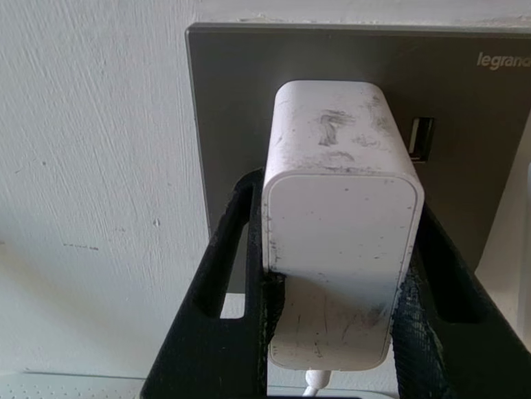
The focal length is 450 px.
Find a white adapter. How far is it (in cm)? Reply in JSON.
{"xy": [343, 194], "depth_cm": 8.6}
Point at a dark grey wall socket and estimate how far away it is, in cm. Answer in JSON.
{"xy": [457, 77], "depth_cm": 11.2}
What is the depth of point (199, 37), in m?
0.111
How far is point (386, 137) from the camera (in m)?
0.095
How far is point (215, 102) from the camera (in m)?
0.120
